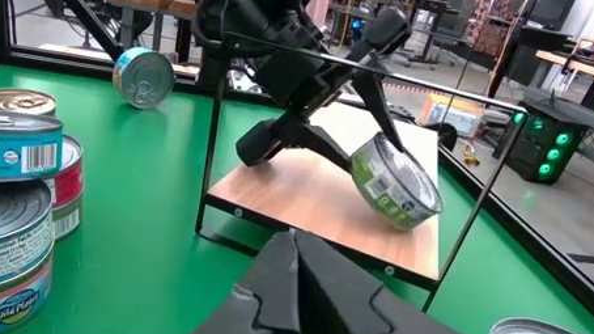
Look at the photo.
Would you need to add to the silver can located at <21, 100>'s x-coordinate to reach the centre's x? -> yes
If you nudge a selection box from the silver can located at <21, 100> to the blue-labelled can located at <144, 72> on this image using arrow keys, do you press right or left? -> right
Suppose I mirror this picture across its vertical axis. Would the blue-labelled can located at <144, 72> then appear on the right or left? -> right
